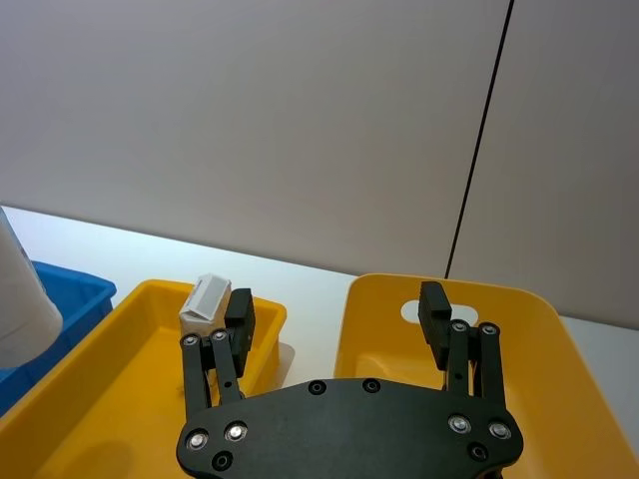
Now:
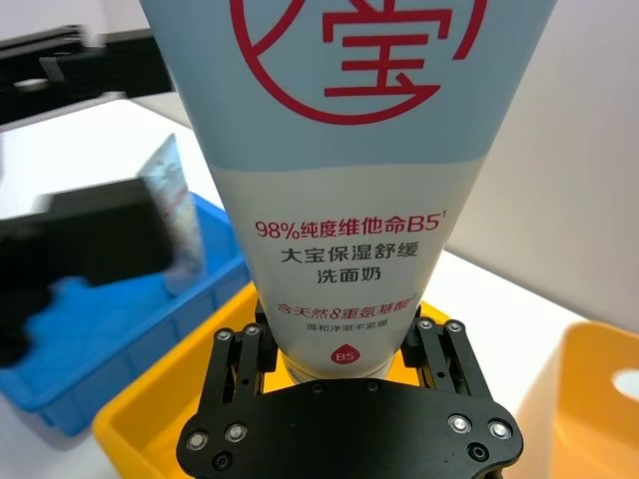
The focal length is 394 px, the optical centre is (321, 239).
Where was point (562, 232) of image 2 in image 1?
[360, 222]
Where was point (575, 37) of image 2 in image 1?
[316, 82]
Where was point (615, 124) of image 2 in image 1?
[361, 137]
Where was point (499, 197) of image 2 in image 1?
[310, 206]
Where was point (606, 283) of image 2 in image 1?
[401, 253]
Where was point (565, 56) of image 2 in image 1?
[315, 96]
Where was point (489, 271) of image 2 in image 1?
[324, 269]
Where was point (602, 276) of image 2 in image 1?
[397, 249]
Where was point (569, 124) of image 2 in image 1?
[335, 142]
